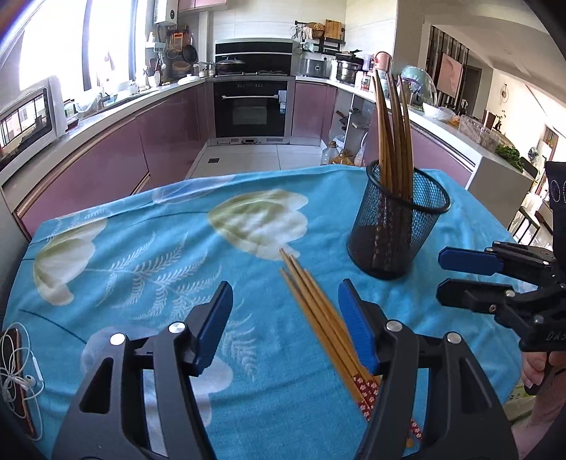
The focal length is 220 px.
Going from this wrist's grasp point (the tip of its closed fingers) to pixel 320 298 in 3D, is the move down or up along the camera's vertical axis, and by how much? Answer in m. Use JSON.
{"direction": "down", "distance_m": 0.030}

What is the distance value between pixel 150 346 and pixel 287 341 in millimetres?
124

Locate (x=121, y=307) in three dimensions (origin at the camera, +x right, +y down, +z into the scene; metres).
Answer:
(-0.161, 0.078, 0.160)

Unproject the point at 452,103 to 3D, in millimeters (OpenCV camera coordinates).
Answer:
(2839, -2131, 2387)

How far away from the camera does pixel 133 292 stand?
0.577 ft

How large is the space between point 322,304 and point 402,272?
0.100m

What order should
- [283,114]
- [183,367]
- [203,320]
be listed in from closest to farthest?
[183,367], [203,320], [283,114]

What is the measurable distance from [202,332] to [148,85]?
233.9 centimetres

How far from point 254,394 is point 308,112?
94.73 inches

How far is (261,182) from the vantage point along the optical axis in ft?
1.037

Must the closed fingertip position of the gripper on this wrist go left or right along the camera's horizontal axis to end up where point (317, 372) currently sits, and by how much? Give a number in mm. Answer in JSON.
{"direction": "right", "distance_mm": 26}

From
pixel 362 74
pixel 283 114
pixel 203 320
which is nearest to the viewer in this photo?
pixel 203 320

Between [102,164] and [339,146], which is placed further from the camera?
[339,146]

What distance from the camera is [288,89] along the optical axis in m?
1.887

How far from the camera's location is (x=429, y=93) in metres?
1.100

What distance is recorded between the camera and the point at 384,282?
21.1 centimetres

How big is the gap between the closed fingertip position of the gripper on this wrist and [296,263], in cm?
9.4

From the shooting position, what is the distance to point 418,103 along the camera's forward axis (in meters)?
1.204

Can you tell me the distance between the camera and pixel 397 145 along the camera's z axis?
19.8 cm

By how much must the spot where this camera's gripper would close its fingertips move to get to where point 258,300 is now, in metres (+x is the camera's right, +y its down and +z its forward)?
(-0.024, 0.030, 0.059)

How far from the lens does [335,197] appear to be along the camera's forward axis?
315 millimetres

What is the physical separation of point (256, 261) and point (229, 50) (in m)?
2.691

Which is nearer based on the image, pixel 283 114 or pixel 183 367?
pixel 183 367

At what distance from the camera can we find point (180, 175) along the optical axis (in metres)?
1.469

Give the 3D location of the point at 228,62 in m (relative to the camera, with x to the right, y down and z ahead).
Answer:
(-0.592, -1.742, 1.740)

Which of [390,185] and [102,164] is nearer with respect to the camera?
[390,185]

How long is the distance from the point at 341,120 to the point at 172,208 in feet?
6.202
